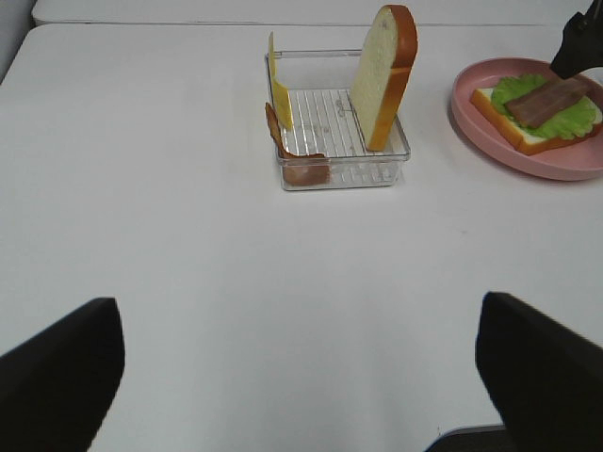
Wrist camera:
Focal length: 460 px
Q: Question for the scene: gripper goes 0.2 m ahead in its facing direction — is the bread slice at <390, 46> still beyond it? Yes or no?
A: Yes
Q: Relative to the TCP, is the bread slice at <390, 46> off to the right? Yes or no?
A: Yes
